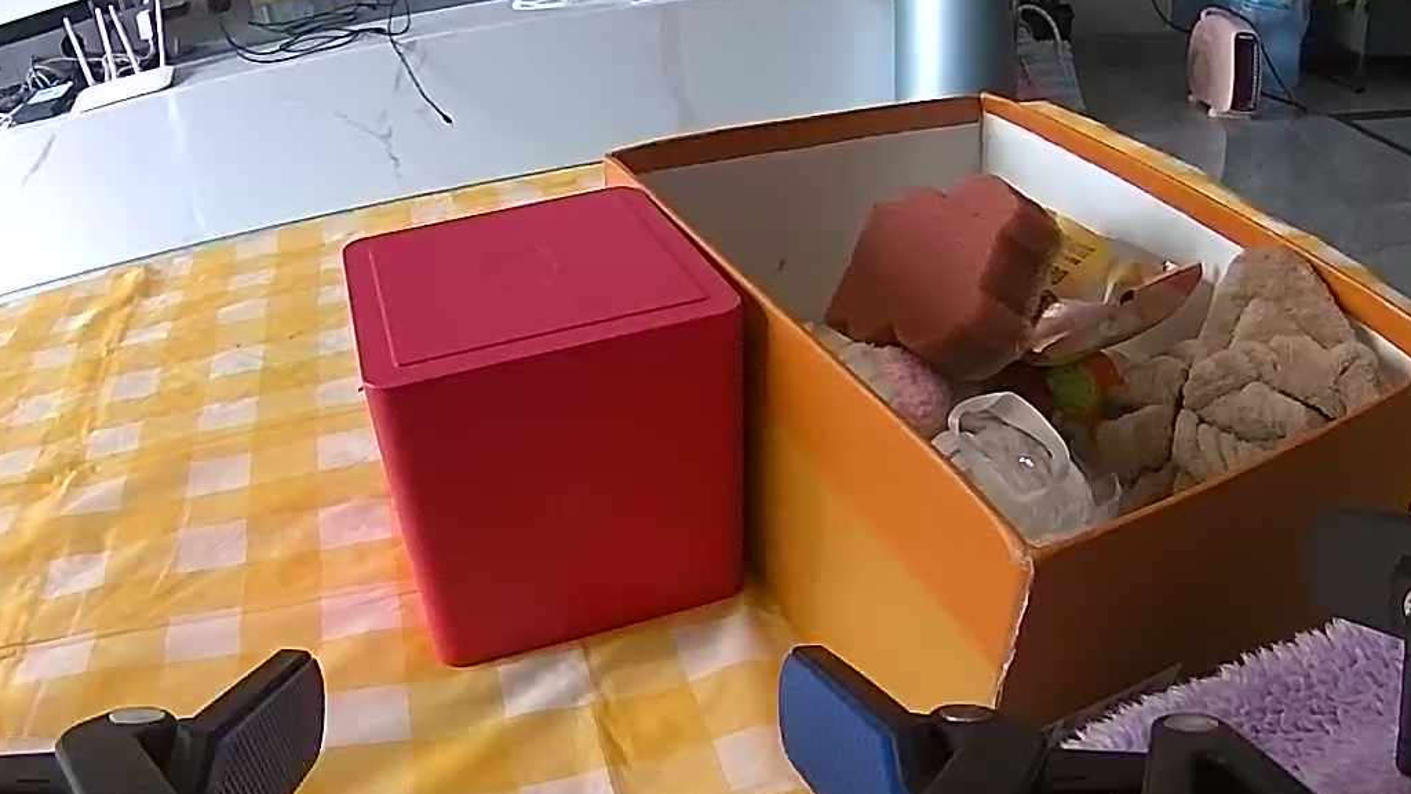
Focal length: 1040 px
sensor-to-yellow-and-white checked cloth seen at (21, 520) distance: 461 millimetres.
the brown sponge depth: 370 millimetres.
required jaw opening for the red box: 113 millimetres.
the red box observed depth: 303 millimetres.
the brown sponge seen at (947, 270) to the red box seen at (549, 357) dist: 170 millimetres.
